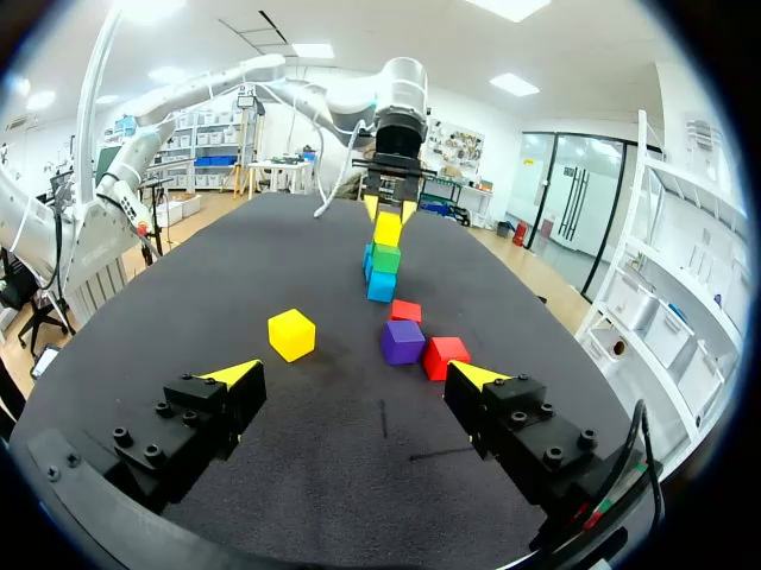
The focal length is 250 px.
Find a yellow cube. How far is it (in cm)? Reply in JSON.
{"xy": [291, 331], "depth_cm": 19.6}
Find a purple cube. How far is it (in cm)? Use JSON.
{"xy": [402, 341], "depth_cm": 21.0}
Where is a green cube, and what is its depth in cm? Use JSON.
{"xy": [387, 255], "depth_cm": 30.8}
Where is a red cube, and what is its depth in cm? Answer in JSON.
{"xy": [445, 349], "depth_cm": 20.8}
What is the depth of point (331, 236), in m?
0.492
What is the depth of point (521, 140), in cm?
395.0
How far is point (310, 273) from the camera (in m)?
0.350
